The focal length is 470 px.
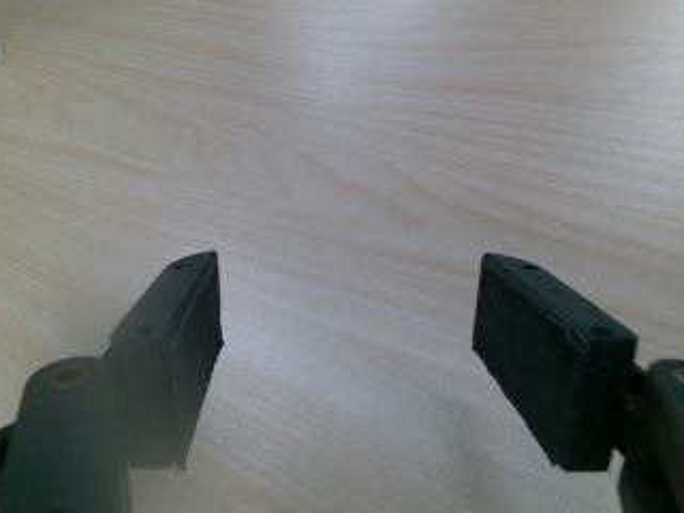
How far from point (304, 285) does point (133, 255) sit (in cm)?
7.5

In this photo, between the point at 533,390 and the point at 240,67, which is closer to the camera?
the point at 533,390

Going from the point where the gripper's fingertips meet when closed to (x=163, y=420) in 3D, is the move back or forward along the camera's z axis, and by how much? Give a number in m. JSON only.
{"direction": "back", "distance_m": 0.041}

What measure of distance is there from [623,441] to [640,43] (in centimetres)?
20.9

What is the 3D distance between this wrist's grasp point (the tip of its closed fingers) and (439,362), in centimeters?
4.9

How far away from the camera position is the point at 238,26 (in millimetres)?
278

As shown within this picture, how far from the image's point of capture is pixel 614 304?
149 mm

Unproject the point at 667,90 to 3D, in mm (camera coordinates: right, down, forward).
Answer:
(132, -67, 198)

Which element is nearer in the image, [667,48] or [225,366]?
[225,366]

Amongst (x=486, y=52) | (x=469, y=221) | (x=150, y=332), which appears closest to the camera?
(x=150, y=332)

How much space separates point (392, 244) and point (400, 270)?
0.038ft

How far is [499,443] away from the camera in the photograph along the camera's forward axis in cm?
13.0

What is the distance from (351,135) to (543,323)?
14.6cm

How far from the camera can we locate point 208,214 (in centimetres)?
19.2

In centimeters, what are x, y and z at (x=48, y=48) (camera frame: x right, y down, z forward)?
(-20.1, -14.3, 30.0)

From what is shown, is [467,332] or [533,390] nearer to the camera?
[533,390]

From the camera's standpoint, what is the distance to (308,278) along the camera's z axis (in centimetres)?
16.8

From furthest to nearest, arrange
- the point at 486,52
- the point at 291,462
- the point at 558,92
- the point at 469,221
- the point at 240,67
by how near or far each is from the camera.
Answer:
the point at 240,67, the point at 486,52, the point at 558,92, the point at 469,221, the point at 291,462

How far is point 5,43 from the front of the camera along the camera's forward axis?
0.314 metres

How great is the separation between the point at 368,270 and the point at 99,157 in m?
0.154

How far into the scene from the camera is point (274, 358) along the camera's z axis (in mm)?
152

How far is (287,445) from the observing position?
0.135 metres

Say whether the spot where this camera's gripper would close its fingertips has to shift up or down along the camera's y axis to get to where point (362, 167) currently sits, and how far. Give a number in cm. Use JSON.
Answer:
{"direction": "up", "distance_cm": 4.6}

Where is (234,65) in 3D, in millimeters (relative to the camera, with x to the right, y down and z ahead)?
(-60, -107, 254)

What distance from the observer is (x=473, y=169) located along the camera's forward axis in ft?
0.613

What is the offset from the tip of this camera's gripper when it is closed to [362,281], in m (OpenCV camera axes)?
(0.007, 0.000, 0.052)

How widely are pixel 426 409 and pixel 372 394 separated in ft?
0.053
